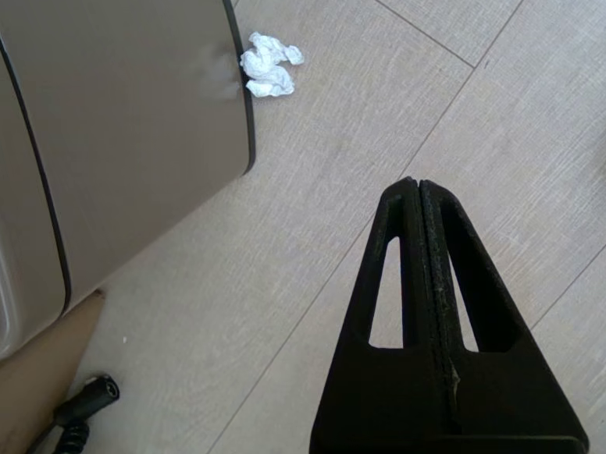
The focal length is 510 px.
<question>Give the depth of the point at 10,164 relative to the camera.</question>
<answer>20.9 cm.</answer>
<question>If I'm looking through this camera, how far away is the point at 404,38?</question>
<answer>44.1 cm from the camera.</answer>
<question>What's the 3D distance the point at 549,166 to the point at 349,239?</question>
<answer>roughly 20.7 cm</answer>
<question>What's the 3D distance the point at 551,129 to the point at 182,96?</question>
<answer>Approximately 31.9 cm.</answer>
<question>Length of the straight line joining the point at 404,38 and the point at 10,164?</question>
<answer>33.9 cm or so.</answer>
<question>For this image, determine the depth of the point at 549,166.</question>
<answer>I'd estimate 45.0 cm.</answer>
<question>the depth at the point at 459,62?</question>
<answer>It's roughly 43.7 cm from the lens.</answer>
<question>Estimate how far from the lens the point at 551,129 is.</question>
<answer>It's about 43.9 cm away.</answer>
